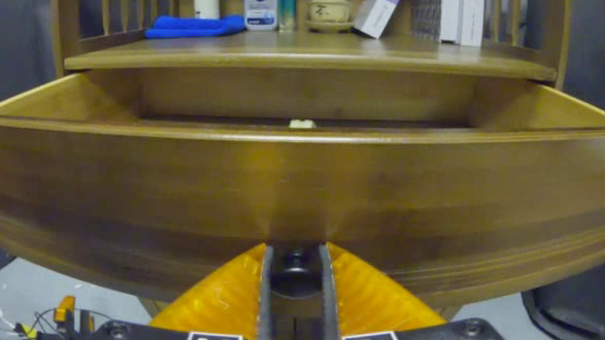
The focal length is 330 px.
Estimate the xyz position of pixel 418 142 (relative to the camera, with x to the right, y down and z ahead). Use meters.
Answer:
(0.049, -0.012, 0.134)

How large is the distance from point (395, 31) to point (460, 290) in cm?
54.6

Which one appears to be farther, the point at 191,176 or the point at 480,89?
the point at 480,89

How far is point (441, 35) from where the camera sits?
41.9cm

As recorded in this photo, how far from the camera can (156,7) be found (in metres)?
0.452

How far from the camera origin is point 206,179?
143 mm

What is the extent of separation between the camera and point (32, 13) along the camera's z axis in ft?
2.282

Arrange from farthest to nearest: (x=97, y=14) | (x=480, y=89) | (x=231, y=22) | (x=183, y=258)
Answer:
(x=97, y=14), (x=231, y=22), (x=480, y=89), (x=183, y=258)

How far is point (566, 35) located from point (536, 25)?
2.226 ft

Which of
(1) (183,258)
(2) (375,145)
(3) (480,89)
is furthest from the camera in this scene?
(3) (480,89)

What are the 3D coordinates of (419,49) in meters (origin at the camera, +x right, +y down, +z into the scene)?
(0.136, -0.152, 0.339)

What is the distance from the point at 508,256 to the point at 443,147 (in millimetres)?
106

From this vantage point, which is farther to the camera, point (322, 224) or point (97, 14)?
point (97, 14)

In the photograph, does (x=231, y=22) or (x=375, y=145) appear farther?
(x=231, y=22)

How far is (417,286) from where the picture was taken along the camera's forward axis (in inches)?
6.86

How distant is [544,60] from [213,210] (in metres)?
0.363

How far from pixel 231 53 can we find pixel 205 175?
0.188 m

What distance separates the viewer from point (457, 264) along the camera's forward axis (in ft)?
0.554

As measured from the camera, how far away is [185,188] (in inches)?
5.75

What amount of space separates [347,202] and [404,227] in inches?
1.36

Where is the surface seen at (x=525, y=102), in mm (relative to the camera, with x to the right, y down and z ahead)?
(242, -71, 292)

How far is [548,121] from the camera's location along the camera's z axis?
0.833ft

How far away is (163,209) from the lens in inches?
6.00
